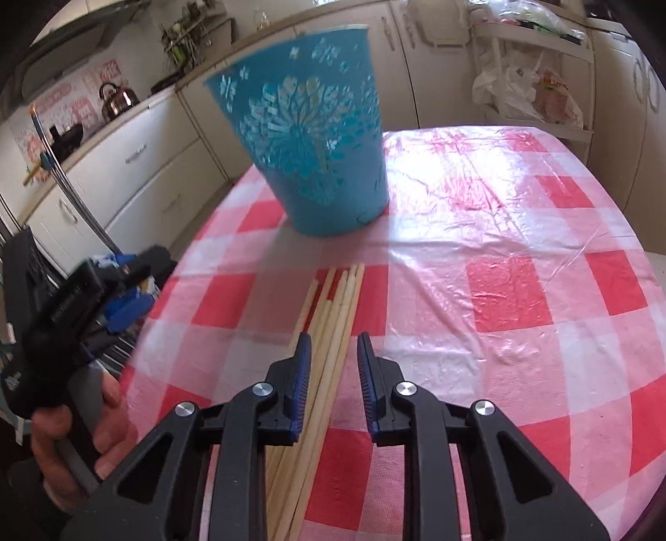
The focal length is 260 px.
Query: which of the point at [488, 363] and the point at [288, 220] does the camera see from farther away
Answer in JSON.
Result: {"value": "point at [288, 220]"}
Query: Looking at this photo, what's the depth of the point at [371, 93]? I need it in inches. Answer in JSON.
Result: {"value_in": 5.7}
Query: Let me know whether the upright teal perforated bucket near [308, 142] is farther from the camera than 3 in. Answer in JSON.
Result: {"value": true}
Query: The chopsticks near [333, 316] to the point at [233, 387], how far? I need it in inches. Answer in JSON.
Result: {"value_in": 3.4}
